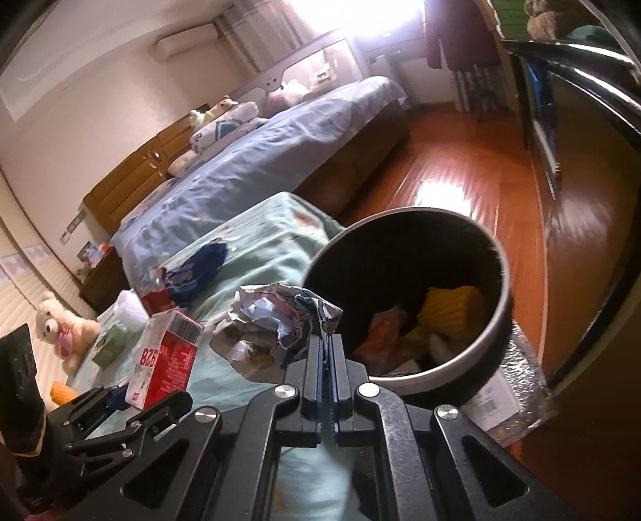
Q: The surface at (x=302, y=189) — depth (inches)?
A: 36.8 inches
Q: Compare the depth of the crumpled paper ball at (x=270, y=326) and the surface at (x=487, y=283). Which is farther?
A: the surface at (x=487, y=283)
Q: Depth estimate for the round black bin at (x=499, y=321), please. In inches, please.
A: 5.7 inches
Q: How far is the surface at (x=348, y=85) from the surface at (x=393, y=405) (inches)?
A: 68.0 inches
